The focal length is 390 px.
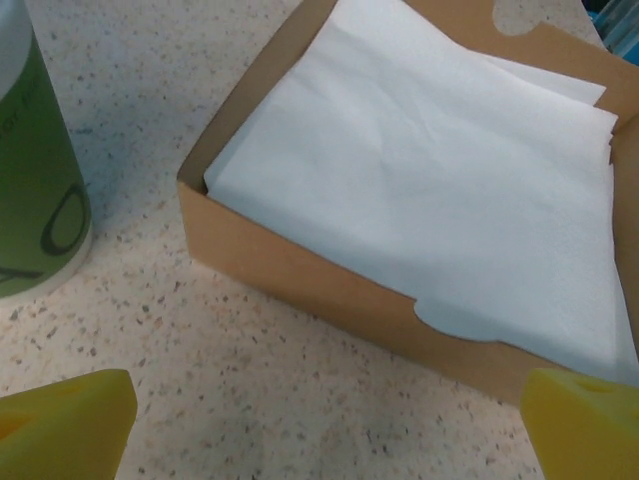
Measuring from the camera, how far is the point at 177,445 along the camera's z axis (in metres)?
0.143

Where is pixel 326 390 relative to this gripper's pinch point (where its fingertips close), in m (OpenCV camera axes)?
(0.001, 0.027, 0.071)

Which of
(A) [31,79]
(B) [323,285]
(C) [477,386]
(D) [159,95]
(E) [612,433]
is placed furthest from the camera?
(D) [159,95]

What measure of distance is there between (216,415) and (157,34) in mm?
227

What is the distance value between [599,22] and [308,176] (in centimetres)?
43.0

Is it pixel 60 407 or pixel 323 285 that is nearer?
pixel 60 407

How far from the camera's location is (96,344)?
0.153 metres

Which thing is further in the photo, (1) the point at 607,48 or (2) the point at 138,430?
(1) the point at 607,48

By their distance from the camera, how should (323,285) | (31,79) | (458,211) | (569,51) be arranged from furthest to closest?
(569,51) → (458,211) → (323,285) → (31,79)

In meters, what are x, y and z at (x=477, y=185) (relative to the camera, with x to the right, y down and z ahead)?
(0.085, -0.032, 0.211)

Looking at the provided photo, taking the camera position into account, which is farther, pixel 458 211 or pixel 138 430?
pixel 458 211

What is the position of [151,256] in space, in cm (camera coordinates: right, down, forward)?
(-7.6, 0.6, 17.5)

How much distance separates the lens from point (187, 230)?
15.3 centimetres

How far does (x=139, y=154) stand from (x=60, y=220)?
0.076 m

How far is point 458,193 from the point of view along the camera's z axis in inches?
8.09

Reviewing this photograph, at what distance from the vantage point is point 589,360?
0.577 feet

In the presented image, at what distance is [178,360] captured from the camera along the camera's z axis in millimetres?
157

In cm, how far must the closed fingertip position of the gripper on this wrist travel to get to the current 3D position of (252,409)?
7.5

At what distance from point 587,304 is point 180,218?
20.3 cm

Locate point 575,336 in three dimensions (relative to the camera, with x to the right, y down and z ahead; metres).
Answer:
(0.119, 0.043, 0.181)

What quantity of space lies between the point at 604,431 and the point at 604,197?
211mm

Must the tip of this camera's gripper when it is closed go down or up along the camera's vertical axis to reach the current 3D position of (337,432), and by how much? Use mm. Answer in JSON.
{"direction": "down", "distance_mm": 42}

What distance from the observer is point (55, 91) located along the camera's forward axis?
8.12 inches

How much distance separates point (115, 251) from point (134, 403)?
3.82 inches

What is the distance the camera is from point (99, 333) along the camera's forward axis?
0.156 metres

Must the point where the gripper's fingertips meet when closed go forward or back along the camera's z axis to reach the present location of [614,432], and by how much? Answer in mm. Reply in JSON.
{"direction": "back", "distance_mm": 28}

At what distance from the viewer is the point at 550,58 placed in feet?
0.827
